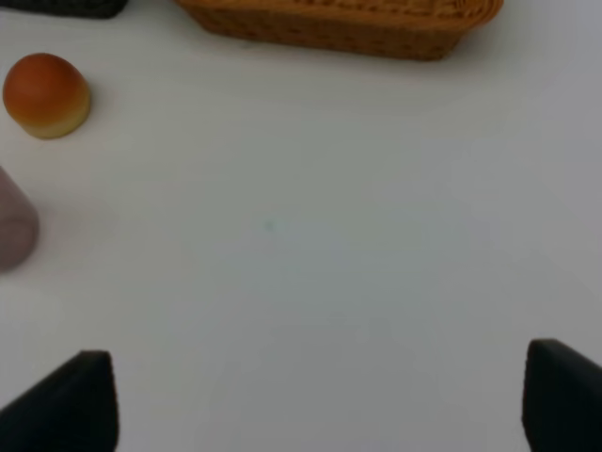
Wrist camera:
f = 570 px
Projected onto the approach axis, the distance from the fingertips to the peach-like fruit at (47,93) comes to 35.7 cm.
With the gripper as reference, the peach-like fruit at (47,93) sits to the left.
